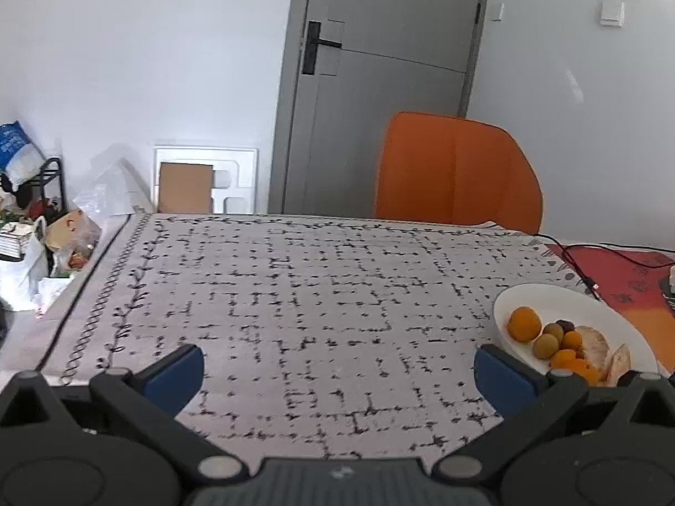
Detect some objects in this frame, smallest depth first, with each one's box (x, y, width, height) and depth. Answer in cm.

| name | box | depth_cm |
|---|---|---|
| orange fruit | [561, 330, 22, 20] | 38.6 |
| orange fruit | [507, 306, 35, 37] | 39.4 |
| white bowl | [493, 284, 165, 90] | 44.9 |
| orange chair | [375, 112, 168, 122] | 91.3 |
| brown cardboard piece | [45, 209, 49, 42] | 142.9 |
| white plastic bag | [72, 163, 77, 65] | 146.8 |
| brown cardboard piece | [158, 163, 55, 51] | 167.8 |

